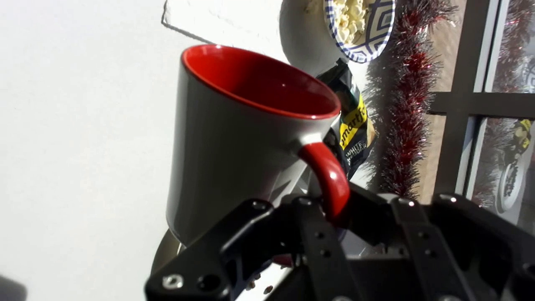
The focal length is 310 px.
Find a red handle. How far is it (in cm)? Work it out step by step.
Pixel: (329, 175)
Edges: (312, 143), (343, 211)
Apparent size = sqrt((343 - 312)^2 + (211 - 143)^2) = 75 px
Real size: about 3.3 cm
Distance = focal length * real size / apparent size = 310 * 3.3 / 75 = 13.6 cm
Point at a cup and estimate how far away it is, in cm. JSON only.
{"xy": [234, 158], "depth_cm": 13.9}
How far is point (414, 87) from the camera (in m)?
0.52
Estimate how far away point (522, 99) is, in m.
0.57
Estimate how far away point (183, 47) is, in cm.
31.7
